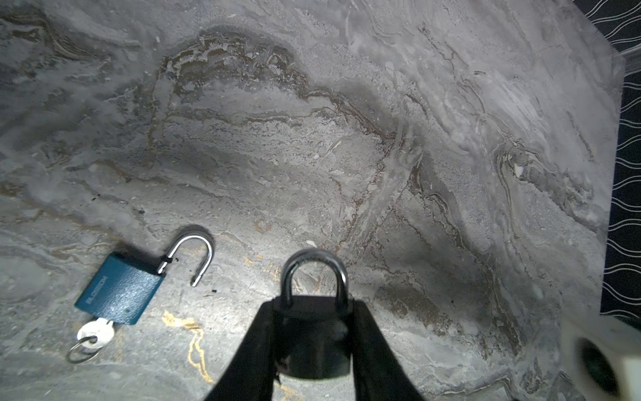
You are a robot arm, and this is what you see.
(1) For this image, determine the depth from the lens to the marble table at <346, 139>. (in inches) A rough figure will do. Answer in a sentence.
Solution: The marble table at <346, 139> is at a depth of 9 inches.
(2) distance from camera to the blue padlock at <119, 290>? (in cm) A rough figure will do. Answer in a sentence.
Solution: The camera is separated from the blue padlock at <119, 290> by 15 centimetres.
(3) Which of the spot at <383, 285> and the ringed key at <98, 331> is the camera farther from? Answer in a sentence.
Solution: Of the two, the spot at <383, 285> and the ringed key at <98, 331>, the farther is the spot at <383, 285>.
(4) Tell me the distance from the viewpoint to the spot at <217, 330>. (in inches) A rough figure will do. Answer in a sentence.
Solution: Measured from the camera, the spot at <217, 330> is 7 inches away.
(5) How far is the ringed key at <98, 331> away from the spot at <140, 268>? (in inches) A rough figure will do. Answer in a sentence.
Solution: The spot at <140, 268> lies at a distance from the ringed key at <98, 331> of about 2 inches.
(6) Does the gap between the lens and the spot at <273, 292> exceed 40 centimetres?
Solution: No.
